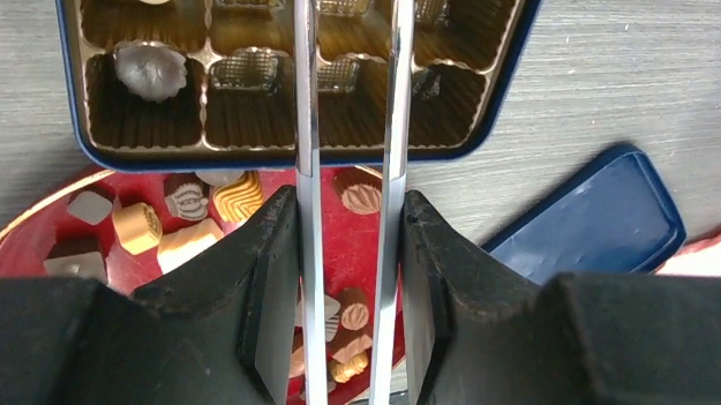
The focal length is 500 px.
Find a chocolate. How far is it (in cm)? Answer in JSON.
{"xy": [136, 222], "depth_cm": 25.8}
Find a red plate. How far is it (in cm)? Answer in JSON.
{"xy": [14, 254], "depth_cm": 26.9}
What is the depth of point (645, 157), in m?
0.375
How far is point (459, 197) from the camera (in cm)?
35.3
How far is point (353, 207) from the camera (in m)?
0.303
